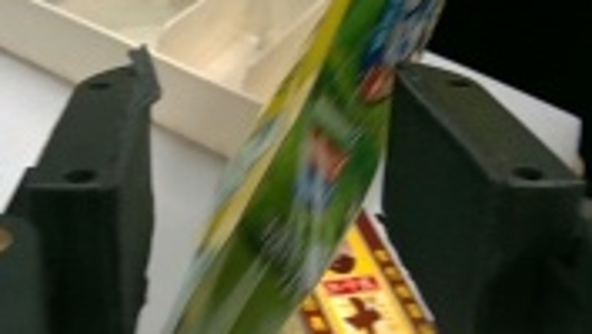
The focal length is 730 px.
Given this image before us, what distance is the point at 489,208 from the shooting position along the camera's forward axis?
8.5 centimetres

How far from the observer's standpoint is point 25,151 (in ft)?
1.188

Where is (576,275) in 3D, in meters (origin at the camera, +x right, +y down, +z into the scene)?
(0.030, 0.012, 0.081)

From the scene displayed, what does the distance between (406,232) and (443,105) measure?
20 millimetres

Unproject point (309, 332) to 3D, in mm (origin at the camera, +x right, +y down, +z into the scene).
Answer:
(5, 67, 299)

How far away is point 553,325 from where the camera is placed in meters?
0.086

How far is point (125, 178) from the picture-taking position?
0.083m

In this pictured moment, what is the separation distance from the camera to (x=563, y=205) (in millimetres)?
84

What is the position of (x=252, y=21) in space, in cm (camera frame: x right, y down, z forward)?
(-3.0, -9.7, 48.2)

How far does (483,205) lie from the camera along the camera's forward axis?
8.6 cm

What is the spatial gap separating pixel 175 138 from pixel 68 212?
1.084 ft

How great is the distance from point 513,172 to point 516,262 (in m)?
0.010

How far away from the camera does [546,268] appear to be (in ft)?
0.282

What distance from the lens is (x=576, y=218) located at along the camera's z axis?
84 mm

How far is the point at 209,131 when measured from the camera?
1.267ft
